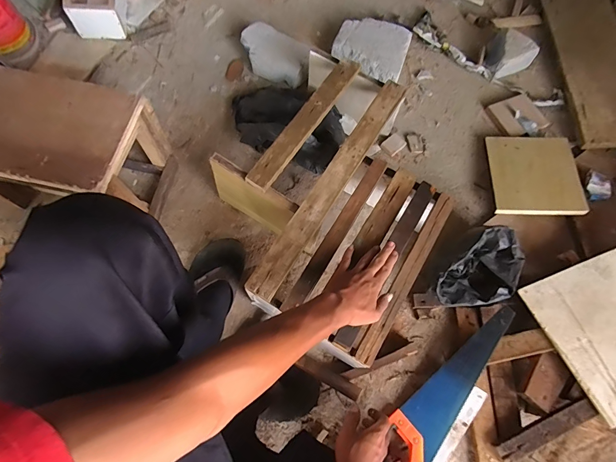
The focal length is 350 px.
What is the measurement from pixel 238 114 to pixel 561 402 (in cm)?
94.8

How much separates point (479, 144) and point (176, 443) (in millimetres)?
943

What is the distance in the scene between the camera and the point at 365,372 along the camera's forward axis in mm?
687

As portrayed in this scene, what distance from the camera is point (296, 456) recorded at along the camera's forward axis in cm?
57.7

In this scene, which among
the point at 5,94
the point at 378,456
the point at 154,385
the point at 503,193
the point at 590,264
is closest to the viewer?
the point at 154,385

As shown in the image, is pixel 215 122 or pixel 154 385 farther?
pixel 215 122

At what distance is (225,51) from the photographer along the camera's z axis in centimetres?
100.1

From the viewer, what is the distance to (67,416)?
0.232 metres

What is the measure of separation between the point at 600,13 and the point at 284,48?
95.8cm

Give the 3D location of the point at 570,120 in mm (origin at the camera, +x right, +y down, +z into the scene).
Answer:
(744, -314, 992)

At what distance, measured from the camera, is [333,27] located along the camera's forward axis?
1.072 metres

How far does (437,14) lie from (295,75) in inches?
21.02

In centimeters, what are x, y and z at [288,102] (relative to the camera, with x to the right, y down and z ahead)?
(-4.7, -31.0, 84.5)

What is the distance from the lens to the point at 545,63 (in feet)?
3.367

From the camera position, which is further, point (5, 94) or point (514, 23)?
point (514, 23)

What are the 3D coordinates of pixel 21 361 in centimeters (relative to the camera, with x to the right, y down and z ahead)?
(-22.3, 10.1, 27.2)

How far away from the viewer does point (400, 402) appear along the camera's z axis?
69.3 centimetres

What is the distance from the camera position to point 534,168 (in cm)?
86.1

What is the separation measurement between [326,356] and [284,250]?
0.254m

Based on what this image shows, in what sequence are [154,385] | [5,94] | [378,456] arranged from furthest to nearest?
[5,94] > [378,456] > [154,385]

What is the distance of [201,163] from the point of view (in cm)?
88.2

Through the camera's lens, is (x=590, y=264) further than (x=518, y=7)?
No

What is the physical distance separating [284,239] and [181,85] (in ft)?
1.999
